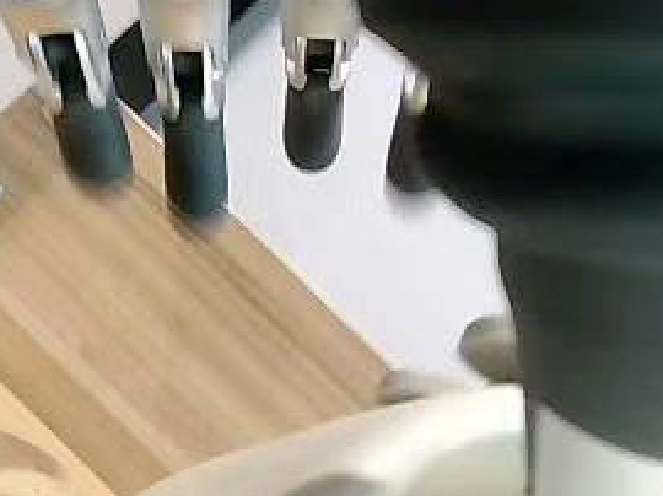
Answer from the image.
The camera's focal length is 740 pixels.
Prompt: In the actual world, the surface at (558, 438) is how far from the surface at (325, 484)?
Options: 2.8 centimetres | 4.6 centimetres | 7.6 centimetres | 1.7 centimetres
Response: 4.6 centimetres

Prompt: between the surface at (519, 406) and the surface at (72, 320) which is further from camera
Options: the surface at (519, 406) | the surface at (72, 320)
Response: the surface at (72, 320)

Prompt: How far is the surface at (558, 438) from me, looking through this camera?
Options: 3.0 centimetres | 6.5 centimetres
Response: 6.5 centimetres

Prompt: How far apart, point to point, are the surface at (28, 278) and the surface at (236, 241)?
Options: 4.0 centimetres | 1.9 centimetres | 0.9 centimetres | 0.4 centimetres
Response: 4.0 centimetres

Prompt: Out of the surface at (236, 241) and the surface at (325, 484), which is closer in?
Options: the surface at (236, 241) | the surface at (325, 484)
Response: the surface at (325, 484)

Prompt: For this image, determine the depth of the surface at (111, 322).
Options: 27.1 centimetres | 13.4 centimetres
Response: 13.4 centimetres

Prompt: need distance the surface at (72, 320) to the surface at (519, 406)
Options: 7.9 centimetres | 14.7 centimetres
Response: 7.9 centimetres

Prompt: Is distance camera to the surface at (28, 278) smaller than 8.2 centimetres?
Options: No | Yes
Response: No

